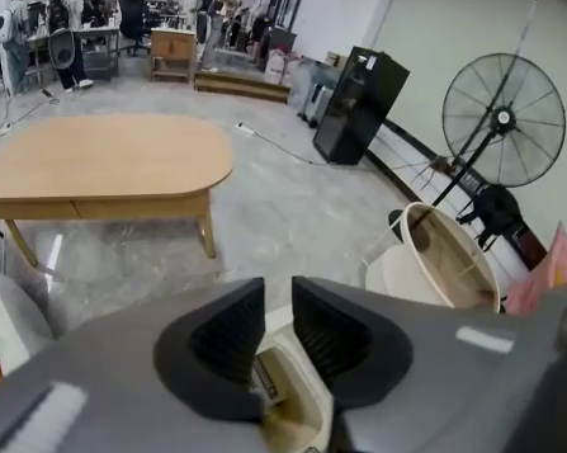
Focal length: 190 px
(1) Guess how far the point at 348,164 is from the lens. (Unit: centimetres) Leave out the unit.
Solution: 182.3
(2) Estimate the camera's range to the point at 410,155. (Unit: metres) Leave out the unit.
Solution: 1.787
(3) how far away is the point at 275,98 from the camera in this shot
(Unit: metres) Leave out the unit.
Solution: 2.536
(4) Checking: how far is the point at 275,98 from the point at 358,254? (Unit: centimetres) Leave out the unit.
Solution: 264.0
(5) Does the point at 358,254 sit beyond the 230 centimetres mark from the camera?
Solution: no
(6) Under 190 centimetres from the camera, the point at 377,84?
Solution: yes
